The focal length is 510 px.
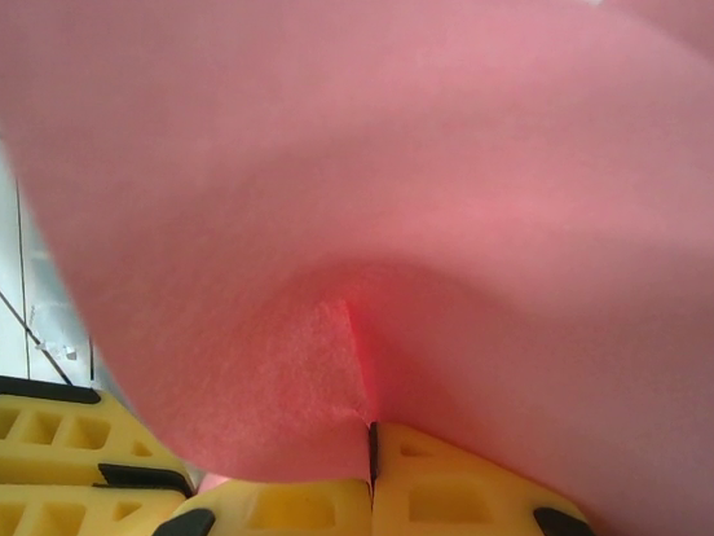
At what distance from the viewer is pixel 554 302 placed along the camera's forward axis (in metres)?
0.07

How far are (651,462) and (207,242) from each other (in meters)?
0.06

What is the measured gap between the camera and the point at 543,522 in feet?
0.20

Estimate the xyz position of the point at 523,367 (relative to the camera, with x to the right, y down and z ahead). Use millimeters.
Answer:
(24, 14, 72)

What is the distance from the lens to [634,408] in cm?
6.5

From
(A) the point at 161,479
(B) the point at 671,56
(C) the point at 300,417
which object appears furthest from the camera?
(A) the point at 161,479

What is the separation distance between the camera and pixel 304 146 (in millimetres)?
65

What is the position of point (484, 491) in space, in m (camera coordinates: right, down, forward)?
(0.017, 0.030, 0.068)

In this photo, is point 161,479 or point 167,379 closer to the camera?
point 167,379

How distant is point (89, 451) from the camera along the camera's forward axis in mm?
134

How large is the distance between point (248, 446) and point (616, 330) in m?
0.05

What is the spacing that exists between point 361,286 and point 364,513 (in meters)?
0.03

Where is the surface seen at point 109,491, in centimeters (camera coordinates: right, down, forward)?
(-6.2, 5.6, 12.7)

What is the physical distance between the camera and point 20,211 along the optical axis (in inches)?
10.33

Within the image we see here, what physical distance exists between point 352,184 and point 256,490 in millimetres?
44

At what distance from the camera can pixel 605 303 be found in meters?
0.07

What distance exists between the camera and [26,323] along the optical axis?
0.917 feet

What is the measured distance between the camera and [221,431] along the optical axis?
72 mm

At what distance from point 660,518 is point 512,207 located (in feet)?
0.14

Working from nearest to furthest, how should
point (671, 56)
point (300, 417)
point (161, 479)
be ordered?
1. point (671, 56)
2. point (300, 417)
3. point (161, 479)

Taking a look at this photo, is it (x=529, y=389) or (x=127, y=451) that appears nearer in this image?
(x=529, y=389)

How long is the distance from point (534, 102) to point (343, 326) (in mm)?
44
